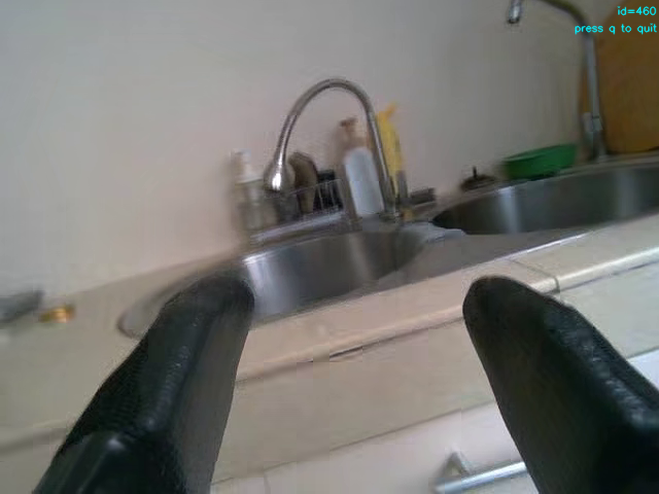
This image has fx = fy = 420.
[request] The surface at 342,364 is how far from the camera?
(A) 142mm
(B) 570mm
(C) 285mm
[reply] (C)
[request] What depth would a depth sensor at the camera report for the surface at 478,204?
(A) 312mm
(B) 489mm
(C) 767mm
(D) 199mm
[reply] (C)
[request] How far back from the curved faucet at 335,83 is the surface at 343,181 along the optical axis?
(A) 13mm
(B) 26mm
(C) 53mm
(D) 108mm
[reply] (D)
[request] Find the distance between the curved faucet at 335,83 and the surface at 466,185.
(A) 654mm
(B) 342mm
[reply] (B)
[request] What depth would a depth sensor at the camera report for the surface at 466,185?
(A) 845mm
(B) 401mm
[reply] (A)
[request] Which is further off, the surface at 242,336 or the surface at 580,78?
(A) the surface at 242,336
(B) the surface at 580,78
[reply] (B)
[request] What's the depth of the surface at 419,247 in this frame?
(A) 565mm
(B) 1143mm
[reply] (A)
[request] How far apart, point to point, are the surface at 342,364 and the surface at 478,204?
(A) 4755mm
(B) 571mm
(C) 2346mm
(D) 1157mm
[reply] (B)
